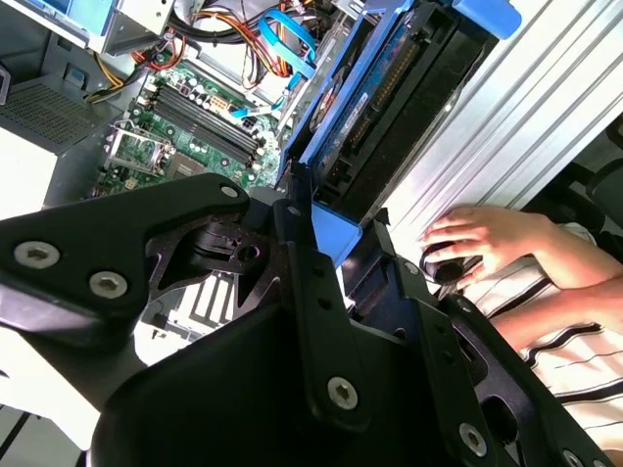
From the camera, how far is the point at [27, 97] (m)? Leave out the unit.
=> 0.380
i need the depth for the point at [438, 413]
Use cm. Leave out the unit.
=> 7.1
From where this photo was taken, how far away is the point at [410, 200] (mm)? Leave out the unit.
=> 547
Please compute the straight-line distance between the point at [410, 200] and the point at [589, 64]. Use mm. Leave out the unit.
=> 259
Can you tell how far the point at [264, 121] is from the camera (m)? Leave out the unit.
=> 0.466
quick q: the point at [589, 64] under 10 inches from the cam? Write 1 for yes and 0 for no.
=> 0
